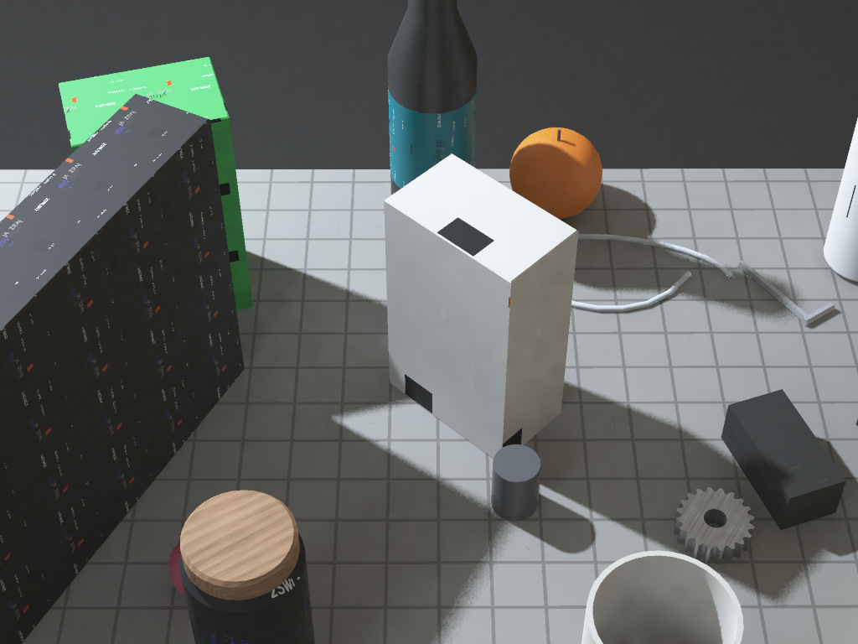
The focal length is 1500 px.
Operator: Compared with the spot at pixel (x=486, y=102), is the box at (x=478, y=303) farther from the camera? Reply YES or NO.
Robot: NO
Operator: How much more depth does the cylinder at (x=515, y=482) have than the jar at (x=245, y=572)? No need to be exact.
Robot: 169 mm
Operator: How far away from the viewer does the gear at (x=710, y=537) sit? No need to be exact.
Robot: 888 mm
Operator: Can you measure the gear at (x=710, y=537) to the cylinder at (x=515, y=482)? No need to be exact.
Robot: 120 mm
